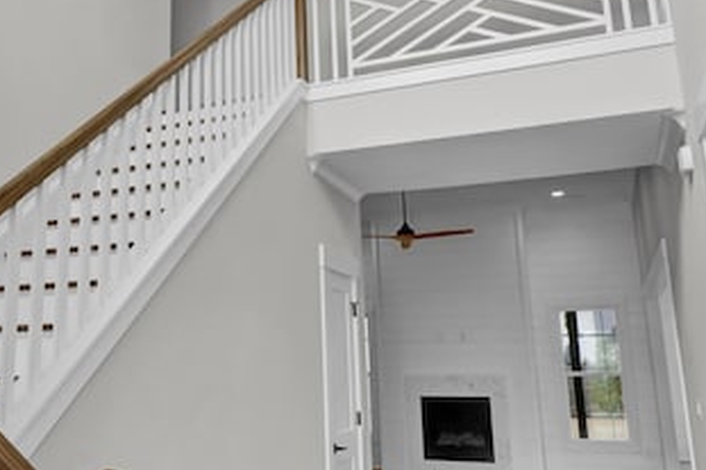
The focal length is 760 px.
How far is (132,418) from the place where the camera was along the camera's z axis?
8.77 ft

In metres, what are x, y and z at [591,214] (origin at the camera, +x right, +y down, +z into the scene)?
(3.01, -0.29, 10.62)

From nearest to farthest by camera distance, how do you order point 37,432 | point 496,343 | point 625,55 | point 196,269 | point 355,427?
point 37,432 < point 196,269 < point 625,55 < point 355,427 < point 496,343

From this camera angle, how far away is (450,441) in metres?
10.5

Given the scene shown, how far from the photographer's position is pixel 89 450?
2418mm

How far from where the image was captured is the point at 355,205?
573 centimetres

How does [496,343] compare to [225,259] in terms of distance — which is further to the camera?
[496,343]

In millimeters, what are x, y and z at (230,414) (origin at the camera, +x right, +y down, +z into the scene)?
(-560, 801, 3421)

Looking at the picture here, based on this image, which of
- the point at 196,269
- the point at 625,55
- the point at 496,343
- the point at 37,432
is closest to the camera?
the point at 37,432

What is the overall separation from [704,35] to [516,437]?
26.0 ft

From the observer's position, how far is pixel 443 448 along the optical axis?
34.7ft

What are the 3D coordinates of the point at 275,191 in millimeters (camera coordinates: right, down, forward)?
(-438, -241, 4203)

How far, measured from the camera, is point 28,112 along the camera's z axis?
4.23 meters

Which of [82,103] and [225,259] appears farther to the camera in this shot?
[82,103]

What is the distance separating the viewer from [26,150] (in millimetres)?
4169

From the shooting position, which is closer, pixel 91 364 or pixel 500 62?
pixel 91 364

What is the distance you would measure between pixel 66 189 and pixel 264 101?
78.5 inches

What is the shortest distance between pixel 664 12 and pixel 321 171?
2102mm

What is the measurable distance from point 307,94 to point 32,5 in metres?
1.78

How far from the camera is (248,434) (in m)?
3.59

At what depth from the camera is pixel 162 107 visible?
339 cm

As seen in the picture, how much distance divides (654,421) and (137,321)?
28.8 ft

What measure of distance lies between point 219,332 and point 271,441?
30.0 inches
